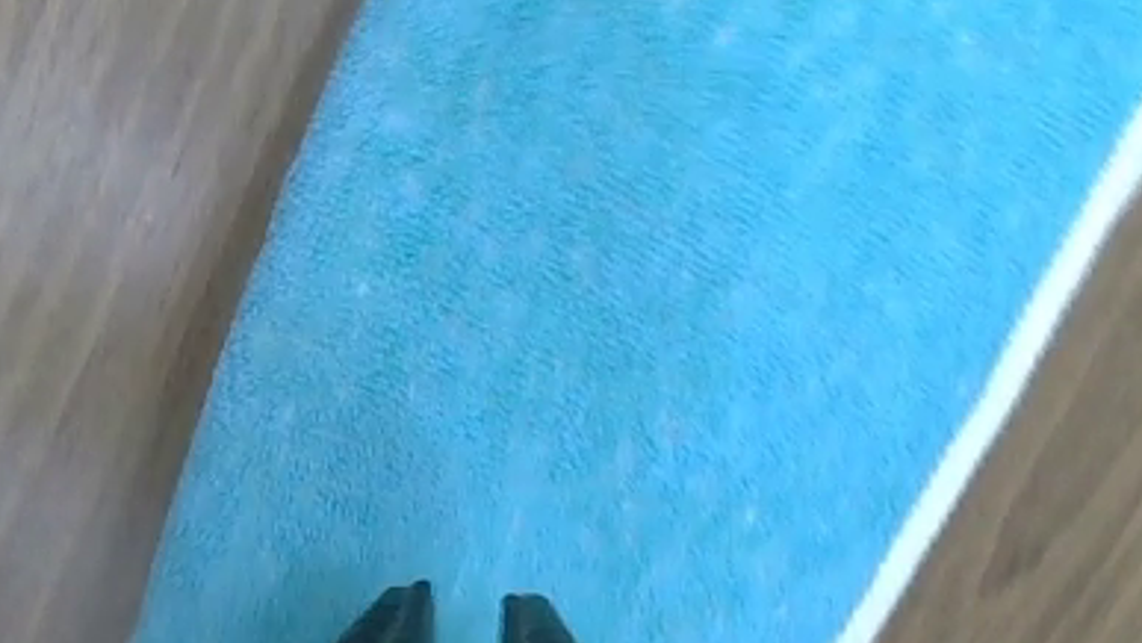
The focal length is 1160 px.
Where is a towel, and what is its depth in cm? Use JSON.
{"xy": [759, 84], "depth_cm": 16.9}
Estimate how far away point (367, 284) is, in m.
0.168
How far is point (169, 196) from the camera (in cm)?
16.5
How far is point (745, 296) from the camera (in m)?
0.178
